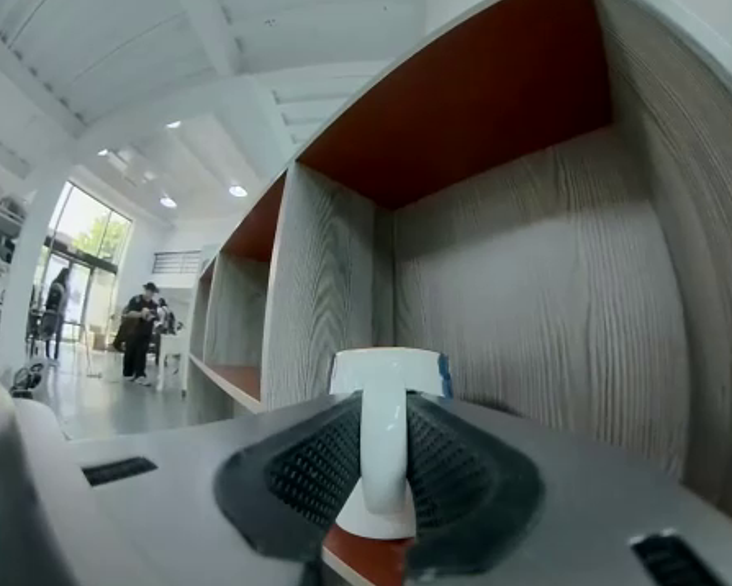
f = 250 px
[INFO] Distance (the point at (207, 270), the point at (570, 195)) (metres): 0.68
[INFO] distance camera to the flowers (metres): Not in the image
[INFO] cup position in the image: (388, 385)
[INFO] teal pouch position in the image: Not visible
